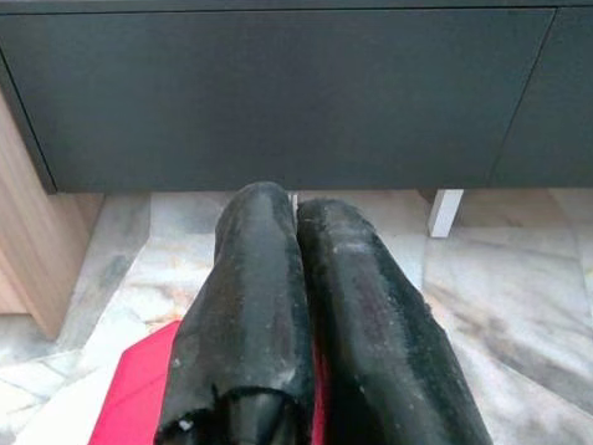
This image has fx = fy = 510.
Which has the lower depth value, the point at (x=26, y=62) or the point at (x=35, y=174)?

point at (x=26, y=62)

Could you estimate how far the point at (x=587, y=354) is from the camera, in metres? Digits only.

0.948

How far does the point at (x=11, y=233) lie from the point of view of this shot, in metres? Digits only.

0.764

Compute the depth of the point at (x=15, y=250) in camera coordinates. Measure in metres. Digits only.

0.773

Looking at this photo, is the point at (x=527, y=298) or the point at (x=430, y=204) farther from where the picture was taken?

point at (x=430, y=204)

In three-dimensional space, how far apart are the point at (x=587, y=354) and the point at (x=527, y=298), in metres? Digits only.

0.138

Length of the straight line joining the point at (x=11, y=233) and the point at (x=430, y=204), in metres? Digits only.

0.882

how far apart the point at (x=26, y=62) and the point at (x=15, y=250)
Measure in metres. Digits only.

0.289

